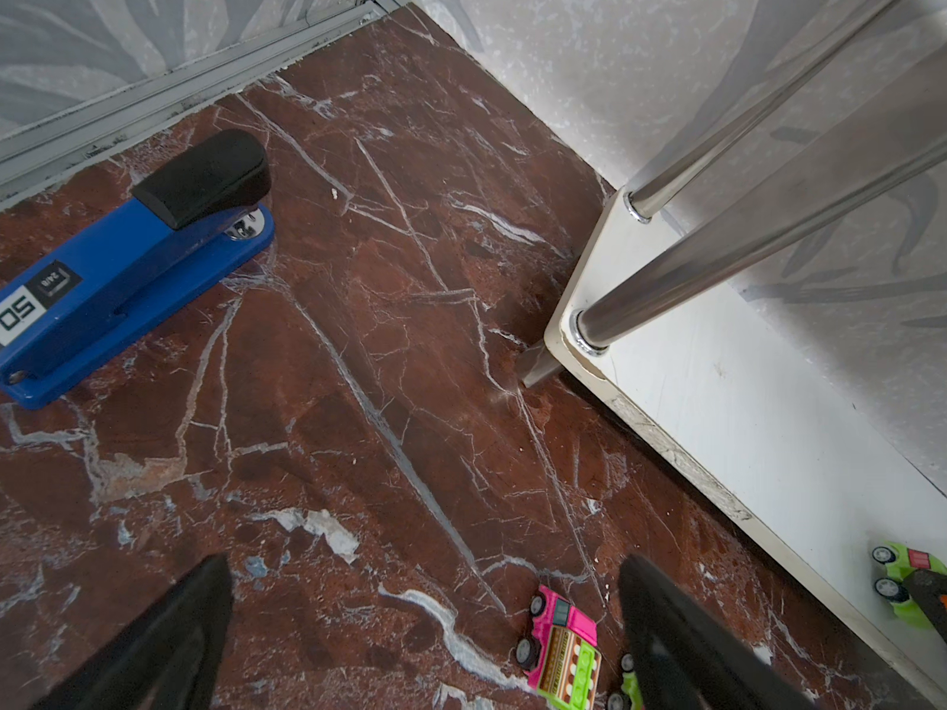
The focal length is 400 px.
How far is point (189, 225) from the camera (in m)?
0.187
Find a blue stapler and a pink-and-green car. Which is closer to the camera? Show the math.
Blue stapler: pixel (109, 283), depth: about 16.7 cm
Pink-and-green car: pixel (563, 645), depth: about 20.4 cm
Compare the depths: 16.7 < 20.4
Closer to the camera: blue stapler
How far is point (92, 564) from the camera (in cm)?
16.4
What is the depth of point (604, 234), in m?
0.305
